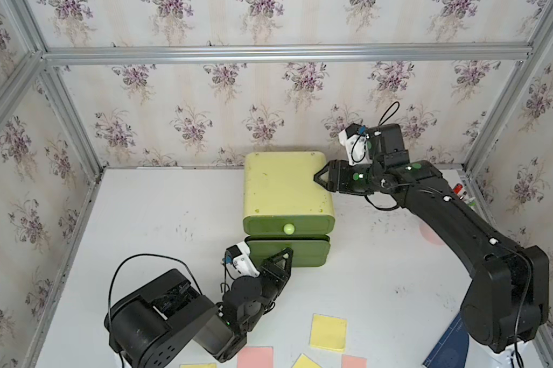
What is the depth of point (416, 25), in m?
0.95
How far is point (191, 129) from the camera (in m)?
1.17
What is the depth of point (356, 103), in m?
1.11
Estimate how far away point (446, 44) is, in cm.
98.1
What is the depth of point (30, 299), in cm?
94.1
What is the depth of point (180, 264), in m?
0.58
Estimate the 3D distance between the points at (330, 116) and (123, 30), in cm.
58.5
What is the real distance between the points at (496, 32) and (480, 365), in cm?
79.1
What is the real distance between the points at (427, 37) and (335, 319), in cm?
72.3
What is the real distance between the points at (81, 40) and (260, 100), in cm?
46.7
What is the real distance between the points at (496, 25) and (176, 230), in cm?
95.5
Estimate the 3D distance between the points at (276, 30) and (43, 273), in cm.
83.5
